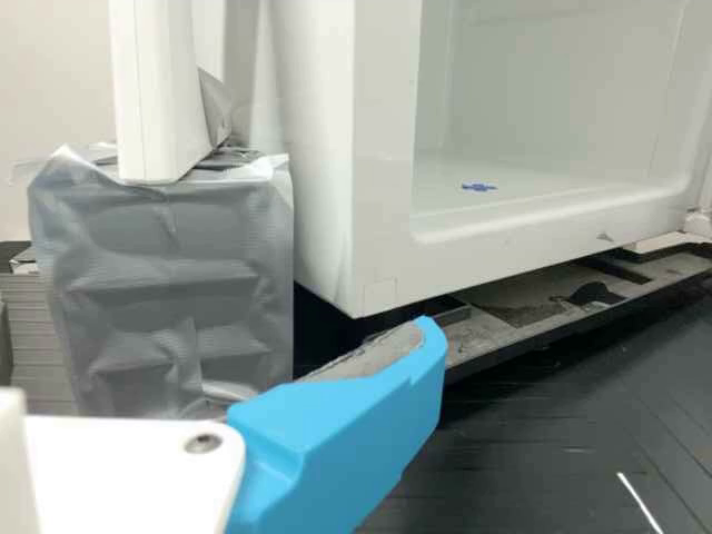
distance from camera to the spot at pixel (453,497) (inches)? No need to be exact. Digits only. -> 7
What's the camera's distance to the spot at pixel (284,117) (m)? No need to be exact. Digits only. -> 0.24
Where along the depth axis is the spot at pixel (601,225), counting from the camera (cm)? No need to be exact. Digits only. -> 32
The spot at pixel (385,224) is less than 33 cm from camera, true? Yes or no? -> Yes
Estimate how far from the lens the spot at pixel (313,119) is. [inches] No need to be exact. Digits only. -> 9
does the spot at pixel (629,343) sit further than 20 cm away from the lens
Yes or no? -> Yes
